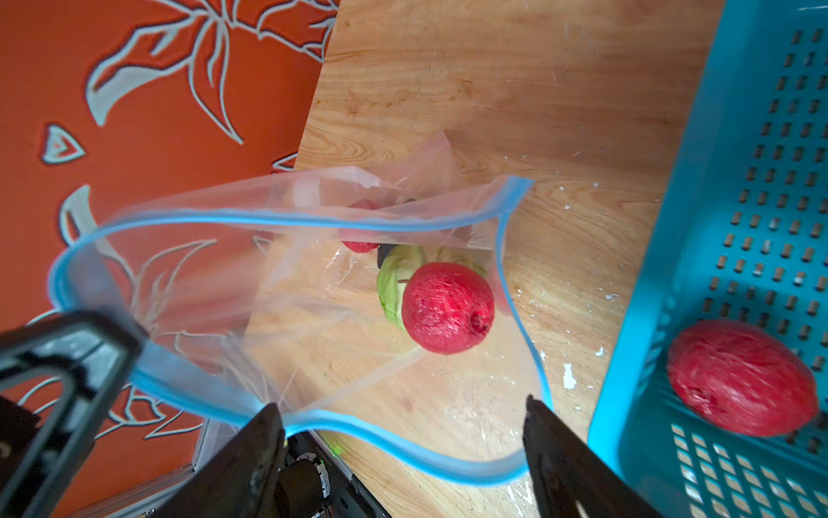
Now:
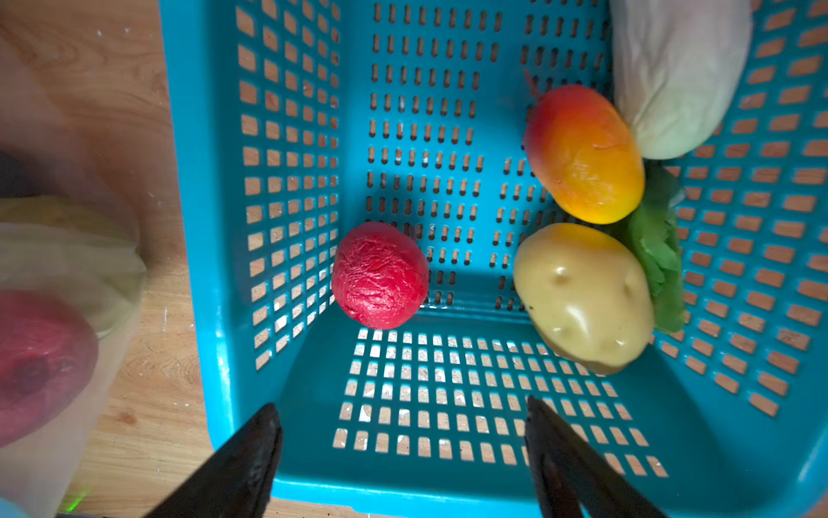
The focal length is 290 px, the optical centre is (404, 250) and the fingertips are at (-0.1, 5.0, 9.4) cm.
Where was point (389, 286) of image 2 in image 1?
[776, 385]
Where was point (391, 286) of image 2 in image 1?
[778, 386]
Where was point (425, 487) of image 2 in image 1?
out of view
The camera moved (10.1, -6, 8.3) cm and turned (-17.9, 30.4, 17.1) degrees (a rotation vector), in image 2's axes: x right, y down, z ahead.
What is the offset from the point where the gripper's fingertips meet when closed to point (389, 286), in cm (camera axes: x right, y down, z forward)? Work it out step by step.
Match in image 1: (776, 385)
Lens distortion: small
With the camera's turn undone = (776, 385) rotated by (17.9, -30.4, -17.1) degrees = (518, 204)
Shift in x = 518 − 389 = 129 px
Pixels from centre = 518 − 404 = 114 px
Depth = (focal length × move right − pixels from centre × move ahead) ÷ shift = (290 × 10.1 − 114 × 8.3) ÷ 129 = (2929 − 946.2) ÷ 129 = 1982.8 ÷ 129 = 15.4 cm
Right of the camera = (x − centre x) × depth ÷ focal length = (389 − 404) × 15.4 ÷ 290 = -0.8 cm
Down from the camera = (y − centre y) × depth ÷ focal length = (286 − 250) × 15.4 ÷ 290 = 1.9 cm
Offset = (right, down, depth) − fingertips = (-0.8, 1.9, 15.4) − (-0.1, 5.0, 9.4) = (-0.7, -3.1, 6.0) cm
Between the fingers? no
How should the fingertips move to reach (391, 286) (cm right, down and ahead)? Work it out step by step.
Match in image 1: (778, 386)
Lens distortion: small
With the camera's turn undone = (778, 386) rotated by (17.9, -30.4, -17.1) degrees = (518, 205)
Shift in x = 518 − 391 = 127 px
Pixels from centre = 518 − 404 = 114 px
Depth = (focal length × move right − pixels from centre × move ahead) ÷ shift = (290 × 10.1 − 114 × 8.3) ÷ 127 = (2929 − 946.2) ÷ 127 = 1982.8 ÷ 127 = 15.6 cm
Right of the camera = (x − centre x) × depth ÷ focal length = (391 − 404) × 15.6 ÷ 290 = -0.7 cm
Down from the camera = (y − centre y) × depth ÷ focal length = (286 − 250) × 15.6 ÷ 290 = 1.9 cm
Offset = (right, down, depth) − fingertips = (-0.7, 1.9, 15.6) − (-0.1, 5.0, 9.4) = (-0.6, -3.1, 6.2) cm
Between the fingers? no
